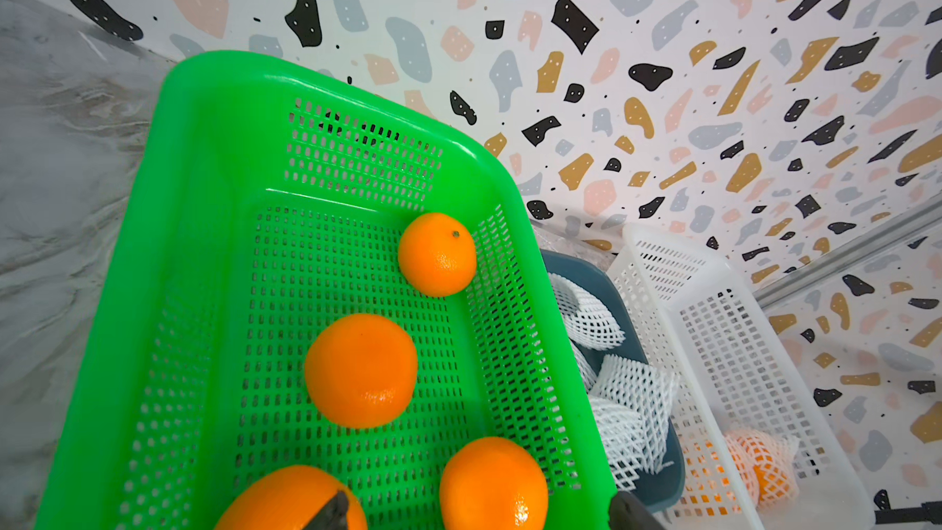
Input: In standard image coordinates, is the x value of the green basket at pixel (290, 172) less than half the image width?
Output: Yes.
Input: Which half of the picture (right or left) would you mask so that the part of the green basket at pixel (290, 172) disappears?
Output: Left.
Input: Which of the gripper's sides, right or left, faces away from the bare orange at pixel (360, 369) from the wrist camera's view?
Output: Right.
